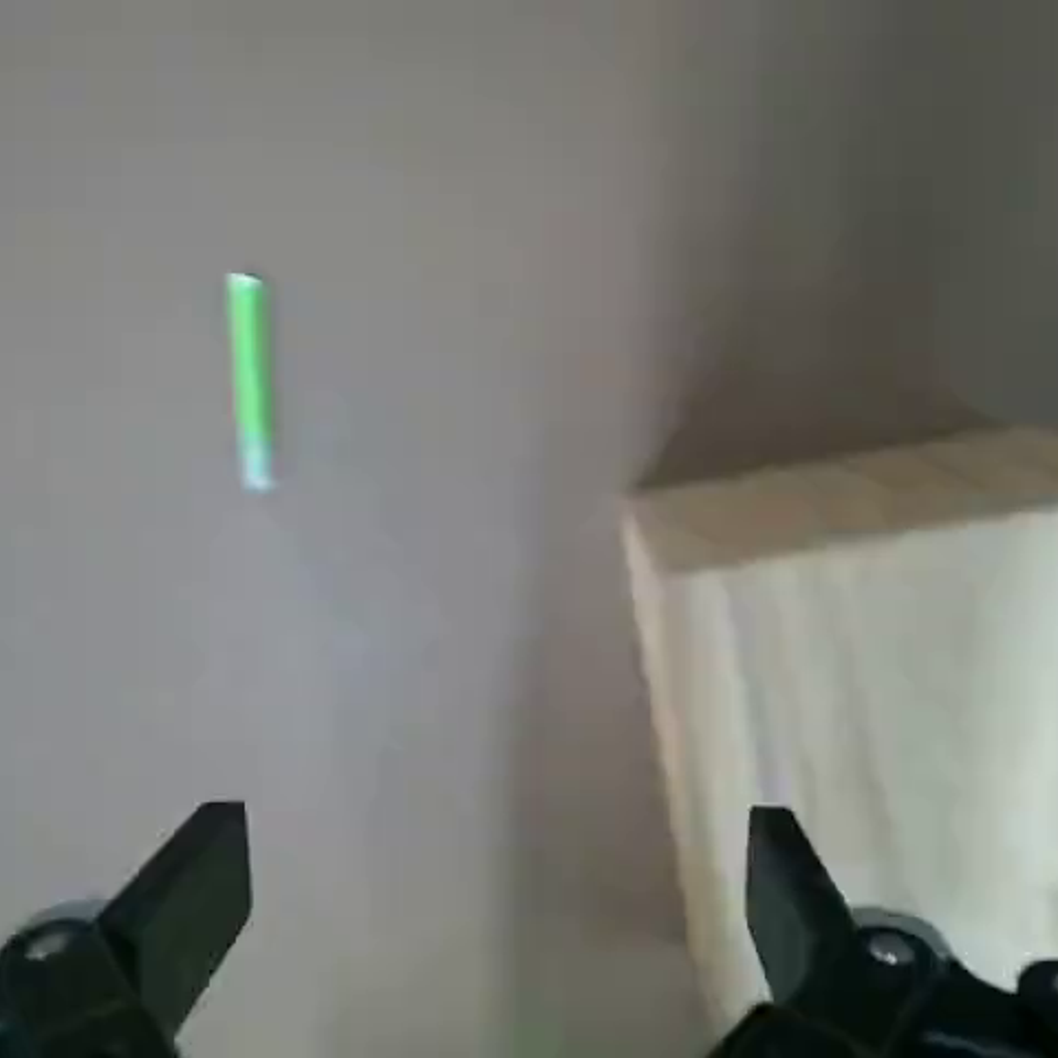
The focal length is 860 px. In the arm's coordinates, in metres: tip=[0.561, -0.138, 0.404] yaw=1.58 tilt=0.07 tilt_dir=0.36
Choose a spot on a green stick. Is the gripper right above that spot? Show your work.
Green stick: pixel (247, 375)
Going straight down, the gripper lands at: (529, 500)
Offset right in the picture ~ -0.174 m
Offset up in the picture ~ 0.080 m
Picture right, in the arm's axes = (cos(yaw), sin(yaw)) = (cos(1.58), sin(1.58)) = (-0.009, 1.000)
Picture up, in the arm's axes = (-sin(yaw), cos(yaw)) = (-1.000, -0.009)
Move = offset right * picture right + offset up * picture up = -0.174 * (-0.009, 1.000) + 0.080 * (-1.000, -0.009) = (-0.078, -0.175) m
Goal = tip + move = (0.561, -0.138) + (-0.078, -0.175) = (0.483, -0.313) m
Length of the move = sqrt((-0.078)**2 + (-0.175)**2) = 0.192 m
Lined up (within 0.02 m)? 0.192 >= 0.02, so no
